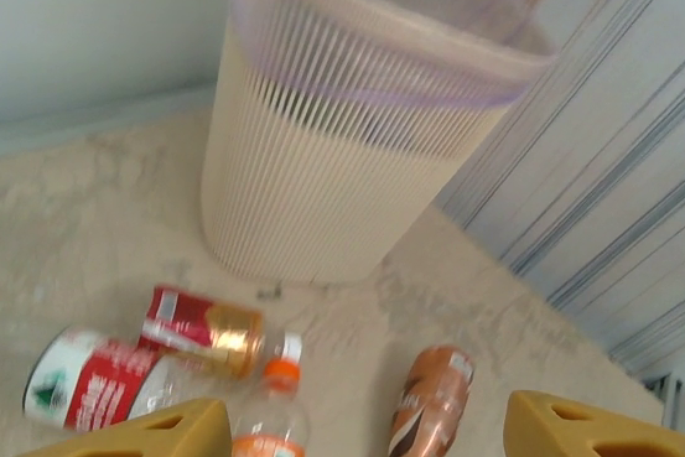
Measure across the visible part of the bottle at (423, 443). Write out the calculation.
Physical size ≈ 4.7 cm
Edge pixels: (392, 434), (446, 451)
Size in the image = √((446 − 392)² + (451 − 434)²) = 57 px
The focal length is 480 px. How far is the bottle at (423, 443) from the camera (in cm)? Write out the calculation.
Distance = focal length × physical size ÷ size in the image = 480 × 4.7 ÷ 57 = 39.6 cm
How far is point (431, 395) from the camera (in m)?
0.417
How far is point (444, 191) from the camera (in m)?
0.778
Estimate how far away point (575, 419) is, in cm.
7.8
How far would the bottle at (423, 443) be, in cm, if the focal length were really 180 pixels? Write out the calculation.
Distance = focal length × physical size ÷ size in the image = 180 × 4.7 ÷ 57 = 14.8 cm
